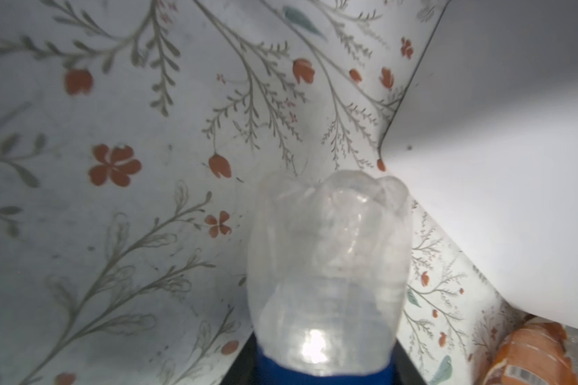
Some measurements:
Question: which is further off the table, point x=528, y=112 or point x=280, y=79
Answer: Of point x=528, y=112 and point x=280, y=79, point x=528, y=112 is higher.

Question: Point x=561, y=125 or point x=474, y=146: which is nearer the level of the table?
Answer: The one that's lower is point x=474, y=146.

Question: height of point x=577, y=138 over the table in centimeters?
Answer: Point x=577, y=138 is 9.9 centimetres above the table.

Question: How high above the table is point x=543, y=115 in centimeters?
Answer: Measured up from the table, point x=543, y=115 is at 9.2 centimetres.

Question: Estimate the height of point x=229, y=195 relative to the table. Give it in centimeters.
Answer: Measured up from the table, point x=229, y=195 is at 0.0 centimetres.

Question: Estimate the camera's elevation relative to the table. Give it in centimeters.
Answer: The lens's height over the table is 12.1 centimetres.

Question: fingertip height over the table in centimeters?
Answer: The tool tip's height over the table is 3.8 centimetres.

